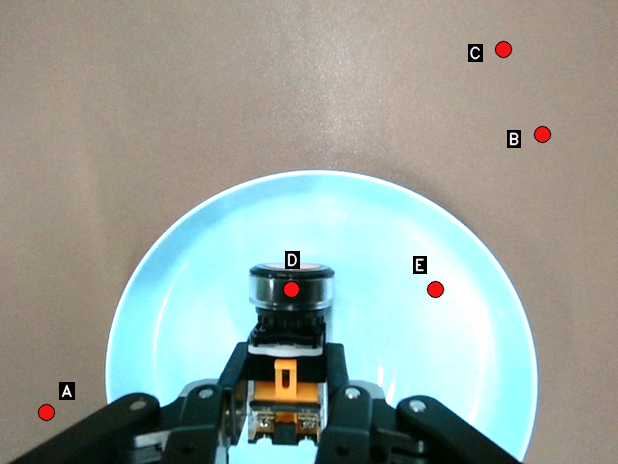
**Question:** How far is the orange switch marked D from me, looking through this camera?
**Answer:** 14.5 centimetres

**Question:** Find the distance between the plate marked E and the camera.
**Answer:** 16.8 centimetres

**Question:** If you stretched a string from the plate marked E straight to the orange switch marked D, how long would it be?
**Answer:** 6.8 centimetres

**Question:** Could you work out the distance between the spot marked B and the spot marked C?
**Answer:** 4.2 centimetres

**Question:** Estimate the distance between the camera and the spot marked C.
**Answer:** 16.5 centimetres

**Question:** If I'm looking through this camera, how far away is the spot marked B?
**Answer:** 16.7 centimetres

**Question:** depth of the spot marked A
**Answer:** 18.6 centimetres

